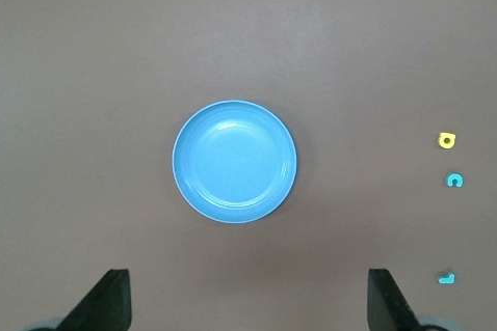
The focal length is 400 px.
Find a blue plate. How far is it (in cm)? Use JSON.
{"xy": [234, 152], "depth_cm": 65.7}
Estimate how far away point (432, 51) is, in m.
0.648
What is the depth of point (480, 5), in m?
0.643
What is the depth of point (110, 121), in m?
0.663
